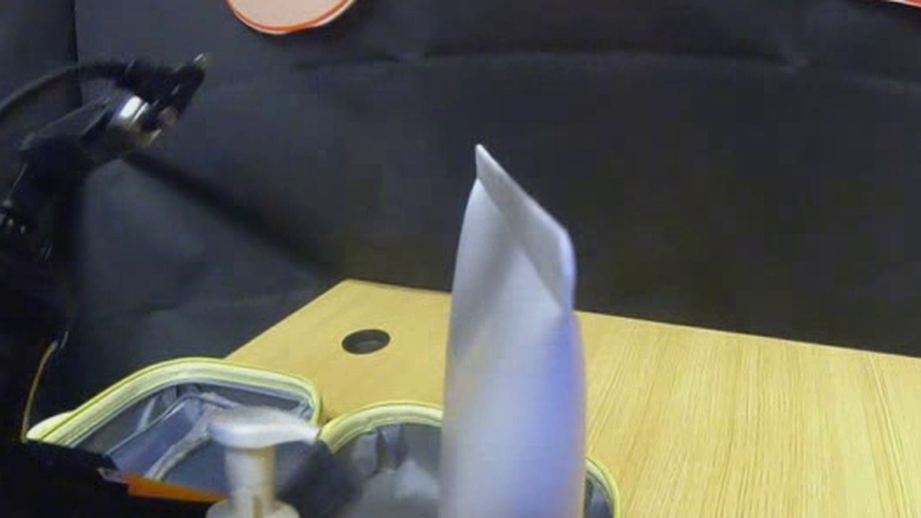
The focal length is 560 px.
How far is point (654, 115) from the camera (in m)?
0.431
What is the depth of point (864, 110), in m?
0.345
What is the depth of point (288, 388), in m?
0.438
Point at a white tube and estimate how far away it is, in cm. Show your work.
Position in the image: (511, 445)
Endpoints: (444, 429), (583, 435)
Apparent span = sqrt((583 - 444)^2 + (435 - 429)^2) = 139 px
Actual span: about 2.6 cm
Depth = focal length * actual span / apparent span = 560 * 2.6 / 139 = 10.5 cm
